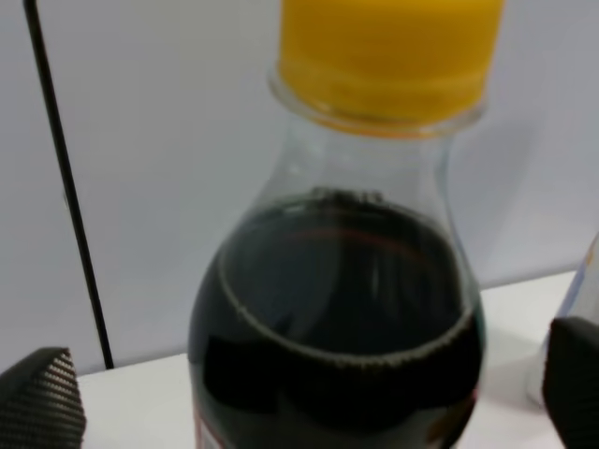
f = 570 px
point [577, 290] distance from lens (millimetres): 303
